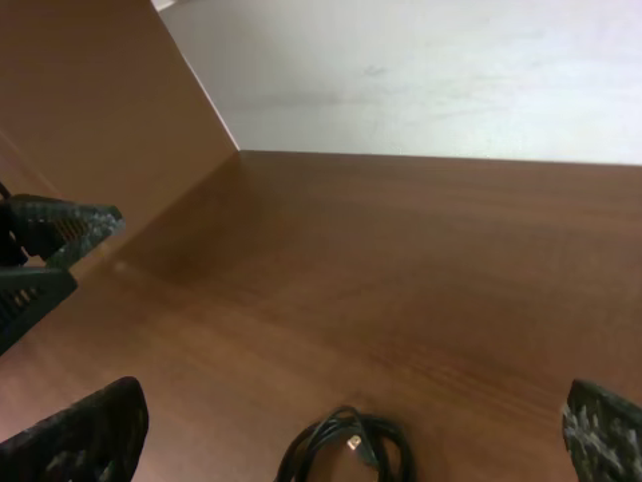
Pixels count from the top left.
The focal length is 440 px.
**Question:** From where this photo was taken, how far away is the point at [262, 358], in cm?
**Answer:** The point at [262, 358] sits about 58.3cm away.

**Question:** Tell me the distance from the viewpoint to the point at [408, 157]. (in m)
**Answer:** It's about 0.833m away.

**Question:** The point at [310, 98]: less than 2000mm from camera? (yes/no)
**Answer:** yes

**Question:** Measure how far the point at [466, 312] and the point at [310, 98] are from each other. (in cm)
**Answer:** roughly 58.2cm

